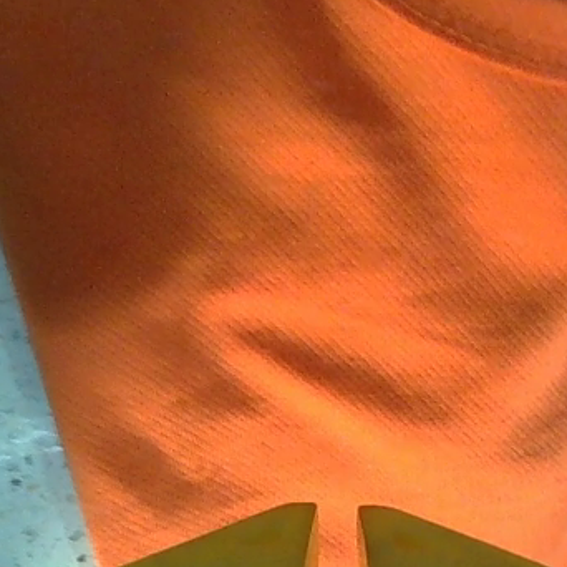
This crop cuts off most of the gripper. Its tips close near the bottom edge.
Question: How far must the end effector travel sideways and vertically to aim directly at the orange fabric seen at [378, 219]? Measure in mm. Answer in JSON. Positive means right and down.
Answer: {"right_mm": 8, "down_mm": -26}

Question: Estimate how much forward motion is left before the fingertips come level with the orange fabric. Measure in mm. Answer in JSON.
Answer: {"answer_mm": 64}

